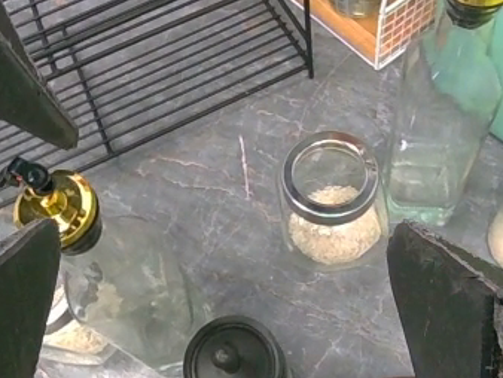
Input: Is the strip of image to the left of the gold pourer @ (61, 197) wider than the strip to its right?
Output: No
Input: If the gold pourer @ (61, 197) swapped spots with whatever lies at the centre of the frame, would the centre item head right or left?
Output: Left
